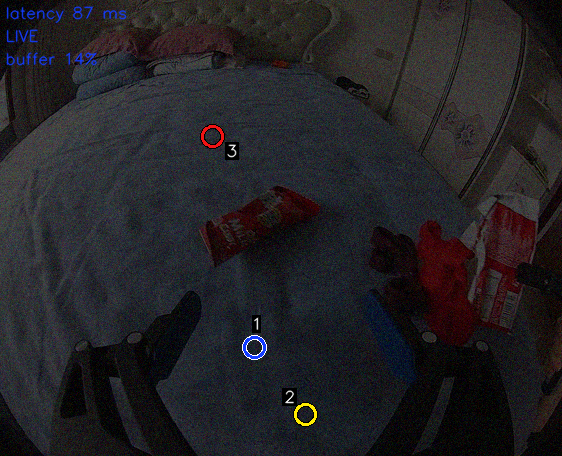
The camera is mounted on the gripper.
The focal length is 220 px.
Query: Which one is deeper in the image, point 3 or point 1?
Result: point 3
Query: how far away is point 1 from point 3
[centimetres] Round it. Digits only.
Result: 31
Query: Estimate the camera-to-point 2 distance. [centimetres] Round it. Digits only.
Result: 10
